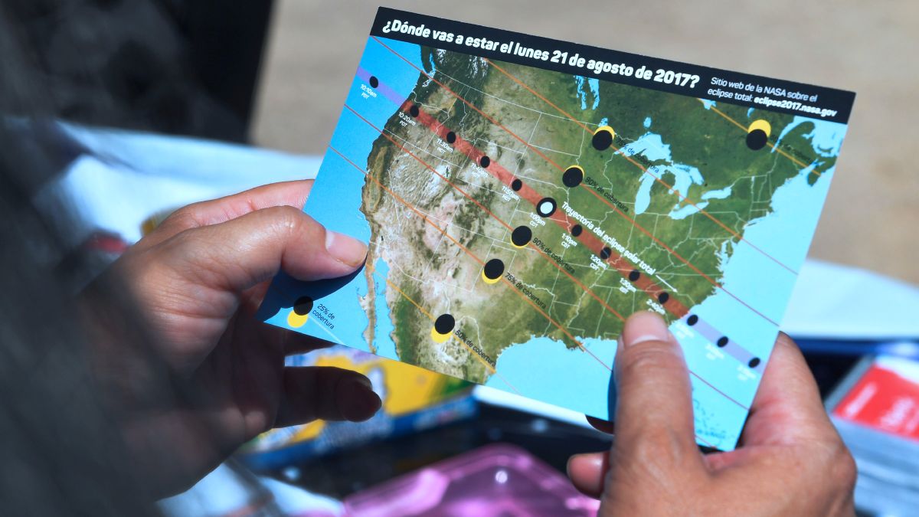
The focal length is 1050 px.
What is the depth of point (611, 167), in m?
0.341
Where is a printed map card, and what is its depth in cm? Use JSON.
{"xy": [564, 211], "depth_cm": 34.2}
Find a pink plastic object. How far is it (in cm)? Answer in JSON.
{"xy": [475, 489], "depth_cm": 49.3}
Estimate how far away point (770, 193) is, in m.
0.331
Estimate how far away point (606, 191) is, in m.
0.340
